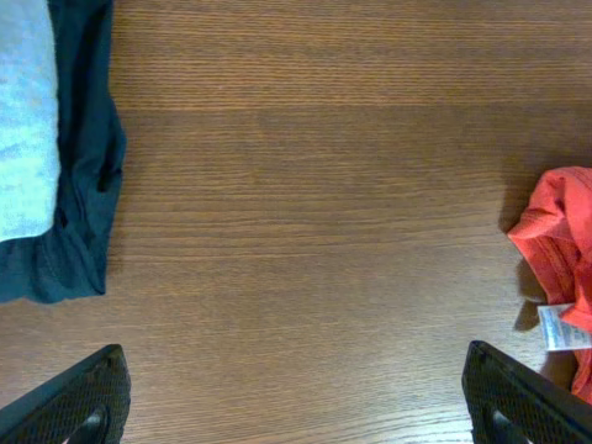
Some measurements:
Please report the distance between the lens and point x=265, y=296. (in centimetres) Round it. Roughly 29 centimetres from the viewpoint.
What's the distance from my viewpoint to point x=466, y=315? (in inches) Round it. Its depth is about 12 inches.
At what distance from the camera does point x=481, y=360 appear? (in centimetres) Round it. Looks like 9 centimetres.
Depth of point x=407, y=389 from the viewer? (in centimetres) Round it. It's 31 centimetres away.
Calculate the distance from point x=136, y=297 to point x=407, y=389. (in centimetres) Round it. I'd say 21 centimetres.
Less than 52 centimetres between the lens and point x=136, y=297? yes
